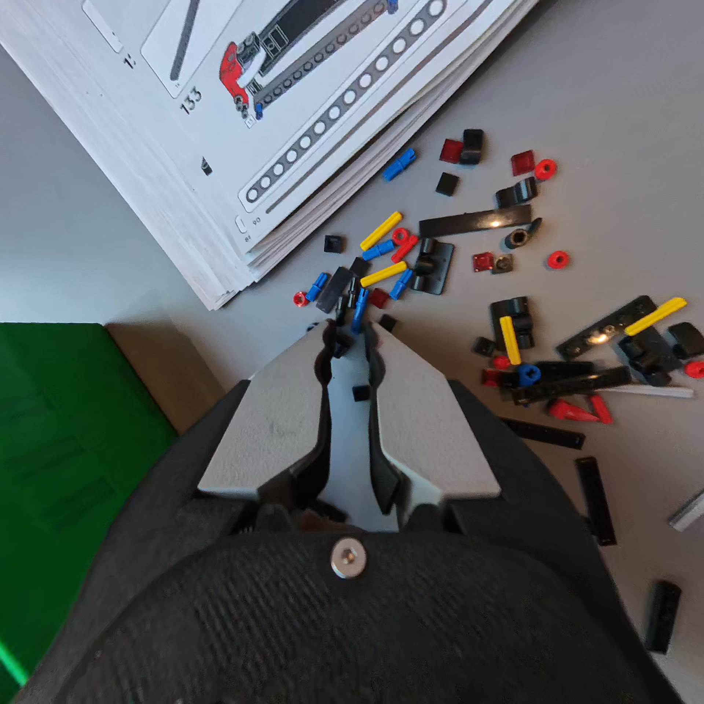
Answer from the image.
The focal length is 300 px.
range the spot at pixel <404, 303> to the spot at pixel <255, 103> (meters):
0.114
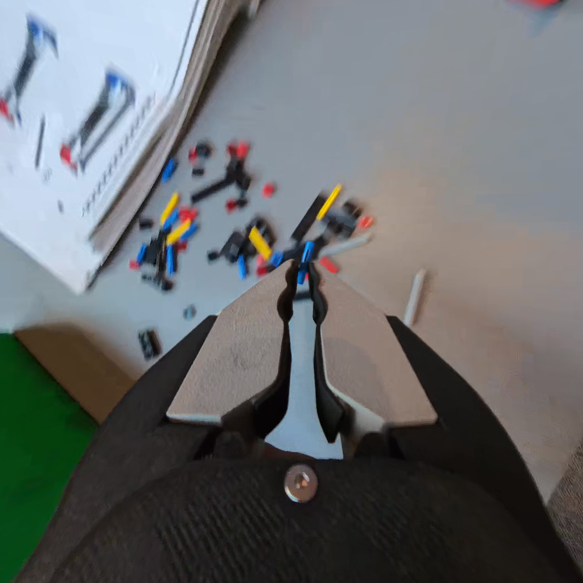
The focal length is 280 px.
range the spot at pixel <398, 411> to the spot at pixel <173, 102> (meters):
0.238
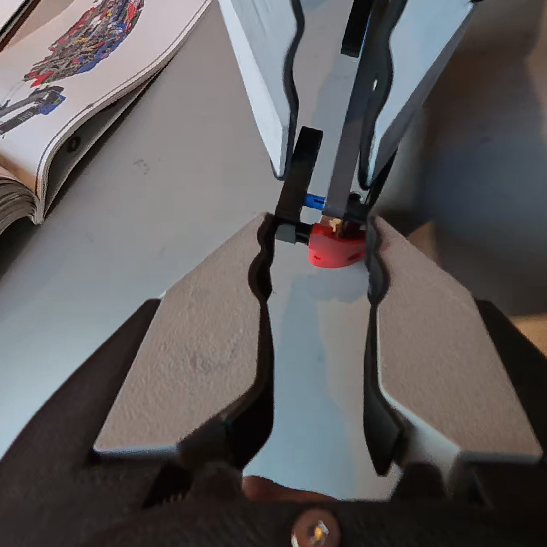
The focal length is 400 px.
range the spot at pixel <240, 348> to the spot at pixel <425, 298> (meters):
0.044
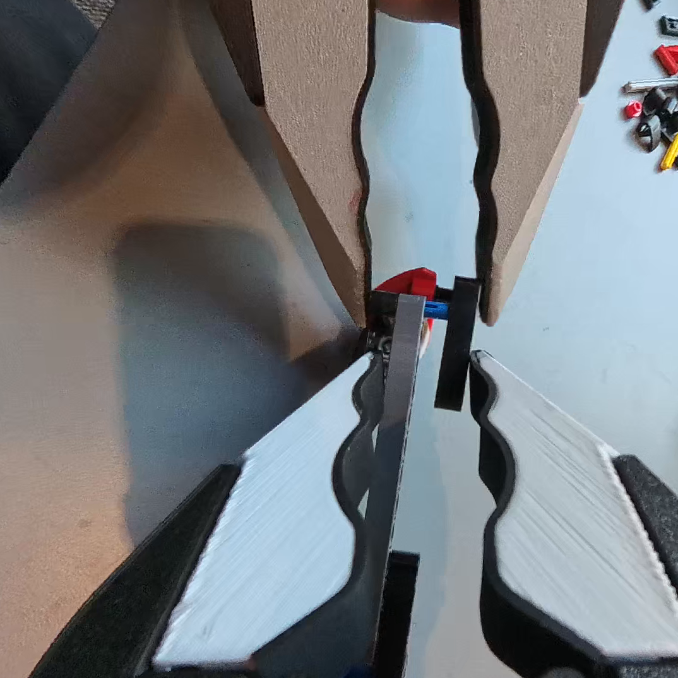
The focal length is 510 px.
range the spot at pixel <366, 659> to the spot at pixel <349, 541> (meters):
0.073
